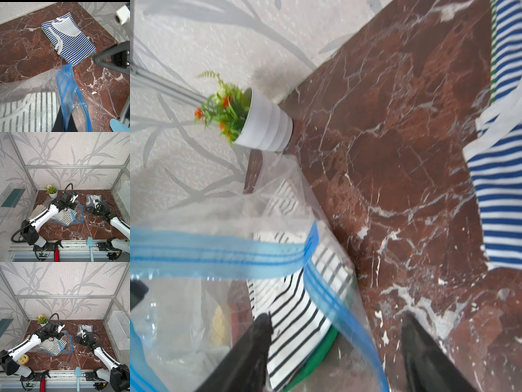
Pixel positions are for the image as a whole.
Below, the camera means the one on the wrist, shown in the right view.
1. What's the distance from my viewpoint to the black-and-white striped garment near (295, 302), in centimeters? No need to be exact. Answer in a sentence.
I'd estimate 34 cm.
2. Does the spot at (194, 263) lie farther from the camera than the spot at (521, 98)?
no
3. Give me the range from the camera to the spot at (172, 264). Give it in centimeters. No need to be exact. Tell me briefly.
15 cm.
4. What's nearer the camera in this picture, the spot at (137, 88) or the spot at (509, 225)? Tell me briefly.
The spot at (509, 225).
